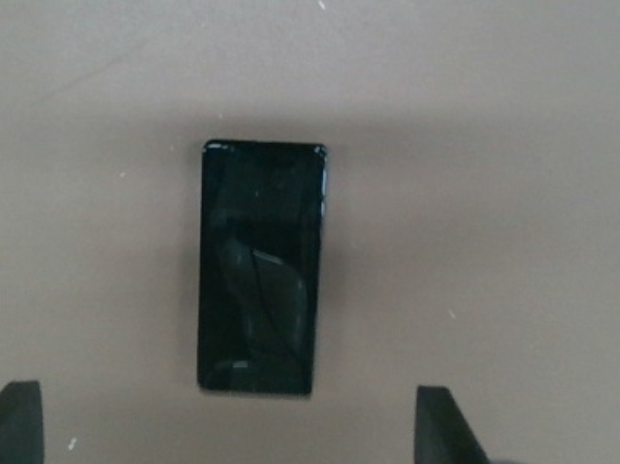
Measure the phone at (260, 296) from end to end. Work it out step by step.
Real span ~ 15.4 cm
Opposite edges: (258, 392), (264, 143)
Apparent span = sqrt((264 - 258)**2 + (392 - 143)**2) = 249 px
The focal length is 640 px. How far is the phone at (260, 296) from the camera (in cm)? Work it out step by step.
Depth = focal length * real span / apparent span = 640 * 15.4 / 249 = 39.6 cm
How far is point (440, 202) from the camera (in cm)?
37.8
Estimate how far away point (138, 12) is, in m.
0.36
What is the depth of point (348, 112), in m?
0.37
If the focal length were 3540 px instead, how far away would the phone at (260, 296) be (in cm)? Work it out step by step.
Depth = focal length * real span / apparent span = 3540 * 15.4 / 249 = 218.9 cm
